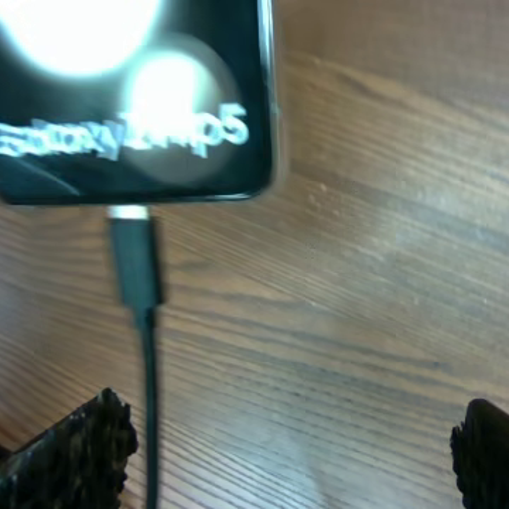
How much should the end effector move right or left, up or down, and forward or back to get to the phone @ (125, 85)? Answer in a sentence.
Move 1.3 in left, 2.5 in up and 0.8 in forward.
